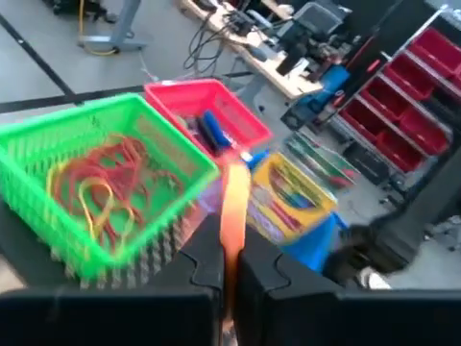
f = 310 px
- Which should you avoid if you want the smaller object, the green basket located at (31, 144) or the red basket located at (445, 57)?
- the red basket
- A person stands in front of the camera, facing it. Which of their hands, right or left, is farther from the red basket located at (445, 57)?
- right
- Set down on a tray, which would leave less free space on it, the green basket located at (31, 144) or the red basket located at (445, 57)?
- the red basket
